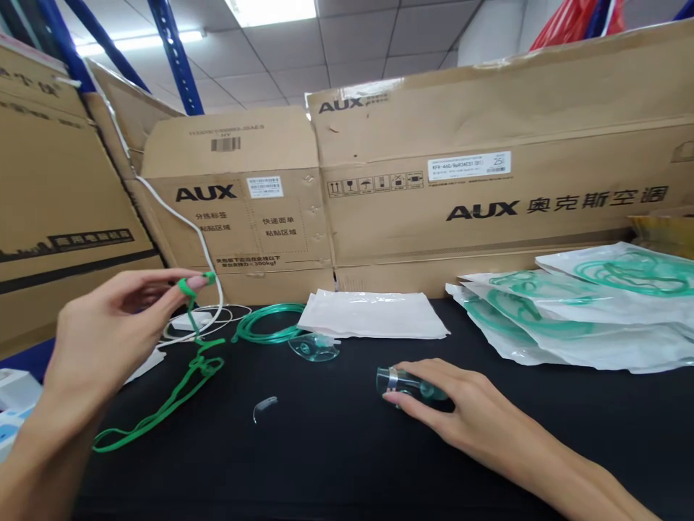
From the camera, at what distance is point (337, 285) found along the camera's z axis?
527mm

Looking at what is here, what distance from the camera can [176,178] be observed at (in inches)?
17.04

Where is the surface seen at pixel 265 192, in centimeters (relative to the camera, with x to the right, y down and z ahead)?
(-15.9, -17.6, 44.2)

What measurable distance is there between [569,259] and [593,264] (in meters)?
0.034

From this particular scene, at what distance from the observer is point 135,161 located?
437 mm

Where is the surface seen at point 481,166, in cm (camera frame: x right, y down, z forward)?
(24.0, -22.2, 41.6)

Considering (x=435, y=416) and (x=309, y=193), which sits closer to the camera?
(x=435, y=416)

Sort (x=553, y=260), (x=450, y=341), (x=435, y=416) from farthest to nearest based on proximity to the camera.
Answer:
(x=553, y=260), (x=450, y=341), (x=435, y=416)

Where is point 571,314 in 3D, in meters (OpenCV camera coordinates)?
(0.274, 0.088, 0.286)

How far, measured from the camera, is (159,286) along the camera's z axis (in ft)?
0.743

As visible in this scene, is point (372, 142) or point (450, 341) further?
point (372, 142)

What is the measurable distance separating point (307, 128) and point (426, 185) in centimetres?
26.8

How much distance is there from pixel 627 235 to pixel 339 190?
57.8cm

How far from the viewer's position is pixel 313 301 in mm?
495

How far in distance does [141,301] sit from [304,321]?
0.244 metres

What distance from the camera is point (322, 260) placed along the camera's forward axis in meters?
0.499

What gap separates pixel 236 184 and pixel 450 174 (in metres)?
0.402

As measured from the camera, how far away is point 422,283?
52.2 centimetres

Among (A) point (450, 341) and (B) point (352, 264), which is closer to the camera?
(A) point (450, 341)

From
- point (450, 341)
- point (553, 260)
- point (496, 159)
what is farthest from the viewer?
point (553, 260)

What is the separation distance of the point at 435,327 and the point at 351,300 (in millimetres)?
186

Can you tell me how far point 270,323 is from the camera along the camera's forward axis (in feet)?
1.504

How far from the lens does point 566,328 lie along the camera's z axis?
1.127 feet
